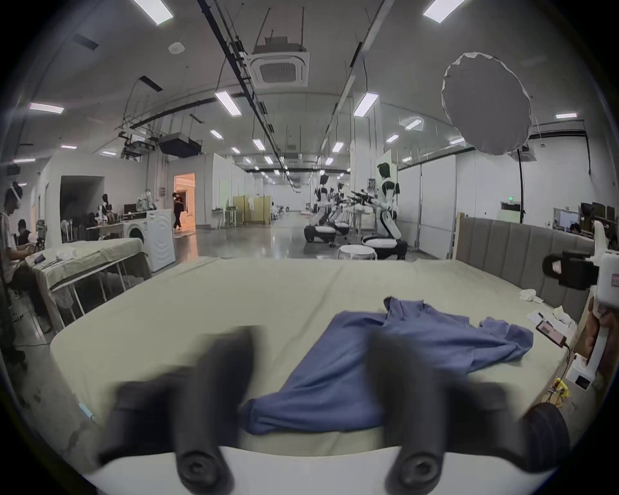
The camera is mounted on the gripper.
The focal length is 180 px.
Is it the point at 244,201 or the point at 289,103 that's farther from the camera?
point at 244,201
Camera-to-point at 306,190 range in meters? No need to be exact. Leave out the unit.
7.9
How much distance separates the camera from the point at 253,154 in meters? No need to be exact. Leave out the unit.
7.7
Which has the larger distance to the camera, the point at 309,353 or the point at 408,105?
point at 408,105
